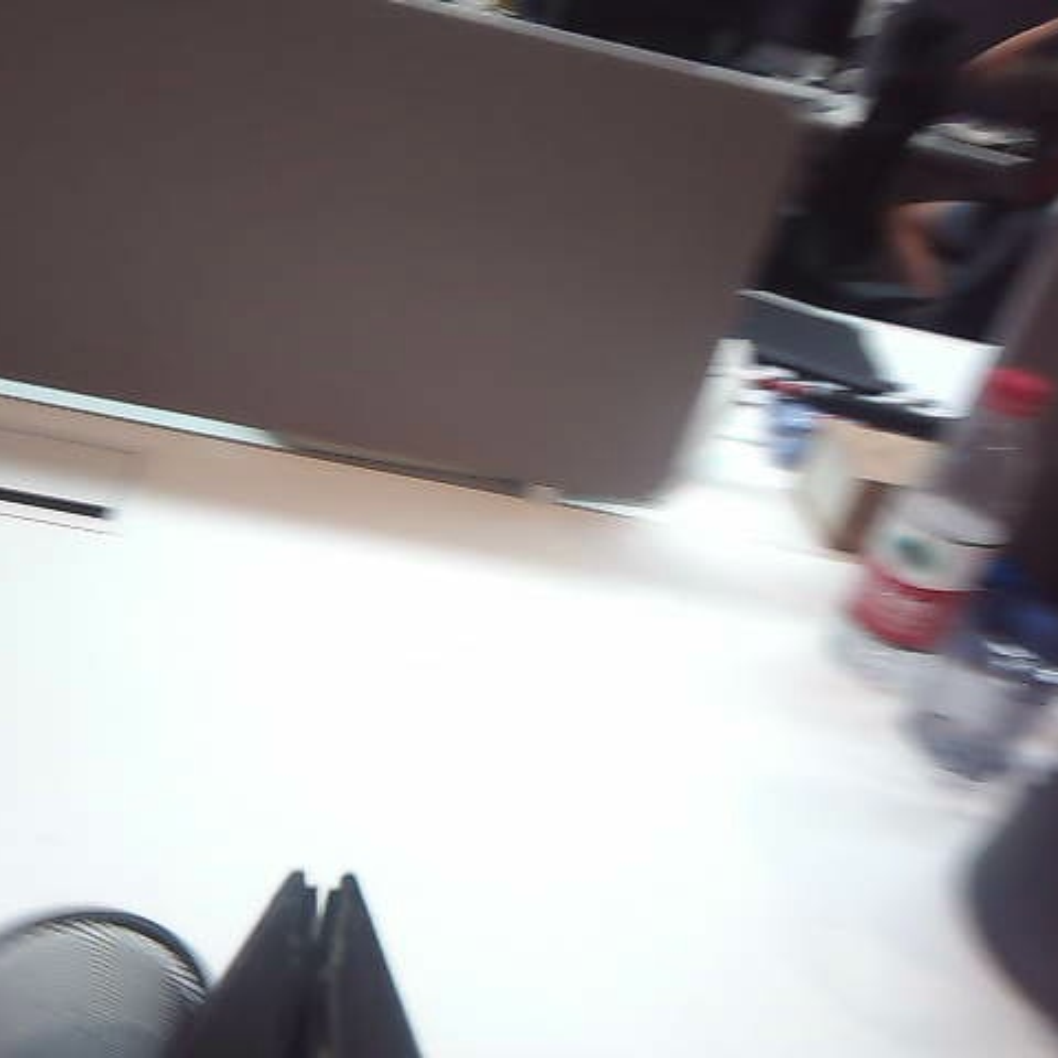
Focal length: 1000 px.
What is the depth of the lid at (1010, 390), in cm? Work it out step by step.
Real span ≈ 4.0 cm
Edge pixels: (989, 383), (1047, 402)
Span in pixels = sqrt((1047 - 989)^2 + (402 - 383)^2) = 61 px
Distance from the camera = focal length * real span / span in pixels = 1000 * 4.0 / 61 = 65.6 cm
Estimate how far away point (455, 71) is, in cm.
64.5
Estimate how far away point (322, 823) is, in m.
0.516
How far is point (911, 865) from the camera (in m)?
0.579
